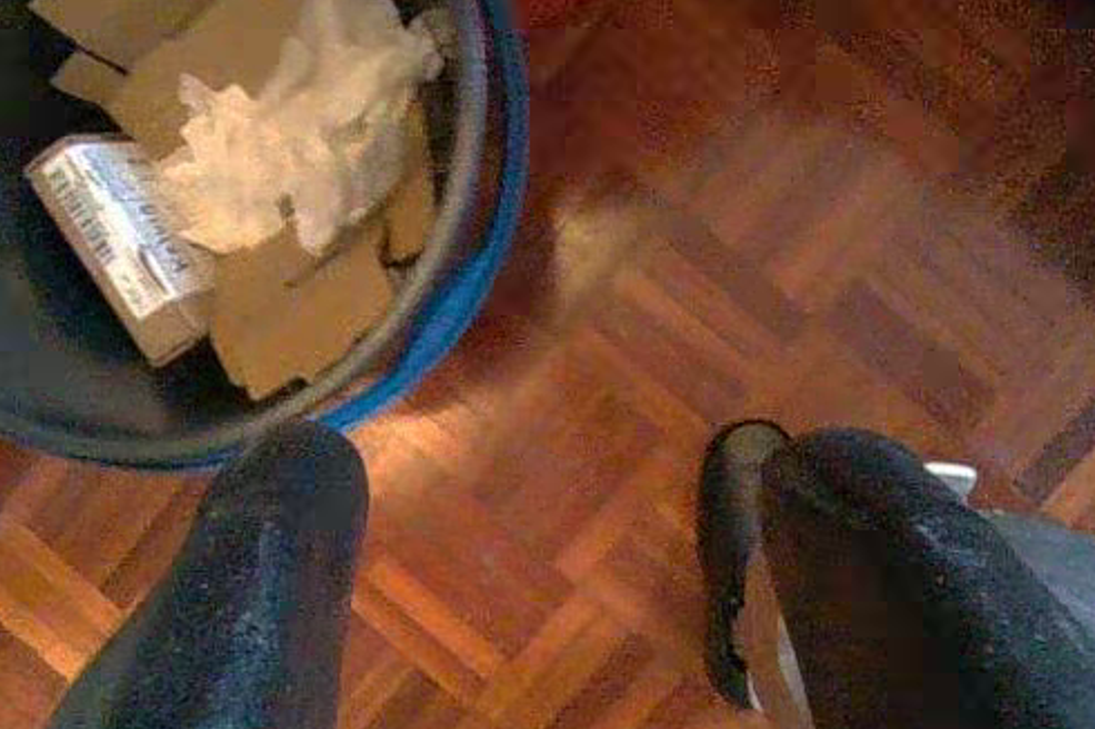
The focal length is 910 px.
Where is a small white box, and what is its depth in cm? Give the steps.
Pixel: (117, 242)
Endpoints: (65, 138), (200, 340)
Size in the image = sqrt((200 - 65)^2 + (340 - 138)^2) = 243 px
Physical size: about 12.0 cm
Distance = focal length * physical size / size in the image = 910 * 12.0 / 243 = 44.9 cm
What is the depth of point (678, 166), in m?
0.63
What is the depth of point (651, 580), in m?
0.64
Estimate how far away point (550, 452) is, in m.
0.65
